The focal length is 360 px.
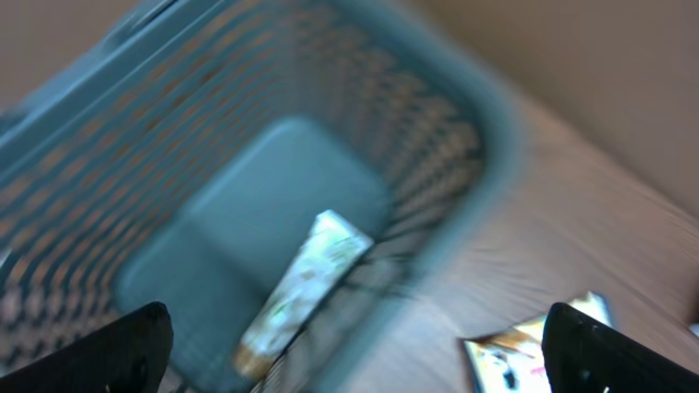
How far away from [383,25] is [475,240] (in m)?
0.353

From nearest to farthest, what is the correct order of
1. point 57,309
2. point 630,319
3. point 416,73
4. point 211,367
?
1. point 416,73
2. point 57,309
3. point 211,367
4. point 630,319

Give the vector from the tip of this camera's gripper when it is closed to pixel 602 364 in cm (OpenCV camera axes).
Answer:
(5.2, 0.0, -2.4)

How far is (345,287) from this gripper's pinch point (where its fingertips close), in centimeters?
33.4

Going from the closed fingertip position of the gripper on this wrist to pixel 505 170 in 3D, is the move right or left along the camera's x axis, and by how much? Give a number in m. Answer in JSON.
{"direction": "right", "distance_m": 0.114}

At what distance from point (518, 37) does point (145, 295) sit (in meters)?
0.639

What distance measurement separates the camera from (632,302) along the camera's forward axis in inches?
20.54

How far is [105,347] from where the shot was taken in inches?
2.71

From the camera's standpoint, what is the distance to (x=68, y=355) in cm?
6.2

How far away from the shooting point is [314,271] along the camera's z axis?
44.0cm

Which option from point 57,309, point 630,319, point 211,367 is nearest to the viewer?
point 57,309

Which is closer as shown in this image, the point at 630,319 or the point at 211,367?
the point at 211,367

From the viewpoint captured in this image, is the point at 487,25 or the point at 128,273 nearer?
the point at 128,273

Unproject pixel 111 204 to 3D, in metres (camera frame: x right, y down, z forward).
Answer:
(-0.250, 0.008, 0.368)

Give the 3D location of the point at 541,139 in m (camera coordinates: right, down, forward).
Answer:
(0.314, -0.096, 0.582)

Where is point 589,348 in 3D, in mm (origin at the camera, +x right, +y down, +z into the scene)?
(50, 32, 74)

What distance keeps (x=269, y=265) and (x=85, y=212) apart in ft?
0.695

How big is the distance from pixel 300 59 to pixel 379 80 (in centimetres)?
11.7

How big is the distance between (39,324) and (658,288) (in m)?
0.782

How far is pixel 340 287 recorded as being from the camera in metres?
0.452

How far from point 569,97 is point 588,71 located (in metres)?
0.058

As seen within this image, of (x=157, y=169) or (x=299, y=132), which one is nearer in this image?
(x=157, y=169)

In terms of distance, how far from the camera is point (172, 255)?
467 millimetres

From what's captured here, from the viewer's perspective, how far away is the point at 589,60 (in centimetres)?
48.5

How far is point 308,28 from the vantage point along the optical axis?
0.361 m

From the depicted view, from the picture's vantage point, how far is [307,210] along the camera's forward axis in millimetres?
495

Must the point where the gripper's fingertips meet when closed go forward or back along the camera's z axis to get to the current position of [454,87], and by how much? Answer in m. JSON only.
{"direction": "forward", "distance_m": 0.189}
